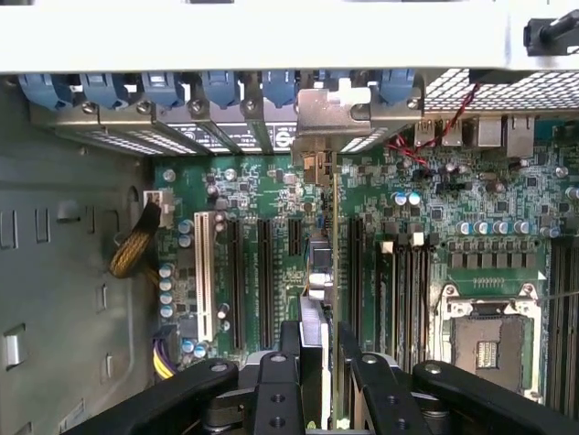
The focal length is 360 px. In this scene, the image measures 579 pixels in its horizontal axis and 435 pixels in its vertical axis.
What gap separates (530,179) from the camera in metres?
0.246

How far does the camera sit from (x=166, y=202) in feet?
0.762

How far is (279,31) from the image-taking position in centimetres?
9.2

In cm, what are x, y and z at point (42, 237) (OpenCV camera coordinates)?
(-10.1, 0.8, 14.5)

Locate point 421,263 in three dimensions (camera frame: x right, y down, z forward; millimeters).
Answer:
(91, 32, 248)

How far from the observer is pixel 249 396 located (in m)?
0.096

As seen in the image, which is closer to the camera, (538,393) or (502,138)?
(502,138)

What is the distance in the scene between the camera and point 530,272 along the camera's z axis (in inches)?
9.87

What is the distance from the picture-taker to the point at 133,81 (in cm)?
13.0

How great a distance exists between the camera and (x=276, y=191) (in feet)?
0.809

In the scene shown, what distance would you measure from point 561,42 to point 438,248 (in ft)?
0.563

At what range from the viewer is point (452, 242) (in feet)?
0.815

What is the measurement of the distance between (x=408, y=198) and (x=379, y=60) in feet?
0.524

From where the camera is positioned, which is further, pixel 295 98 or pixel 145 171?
pixel 145 171

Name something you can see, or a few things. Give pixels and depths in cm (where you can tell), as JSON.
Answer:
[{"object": "graphics card", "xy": [334, 235]}, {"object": "silver bracket", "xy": [330, 111], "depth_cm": 12.8}, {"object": "green board", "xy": [252, 189], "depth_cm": 24.6}, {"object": "case wall", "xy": [225, 33], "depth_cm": 9.2}]

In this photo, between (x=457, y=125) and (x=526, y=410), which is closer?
(x=526, y=410)

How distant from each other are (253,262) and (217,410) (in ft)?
0.516

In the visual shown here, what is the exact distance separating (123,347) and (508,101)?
25.5 cm
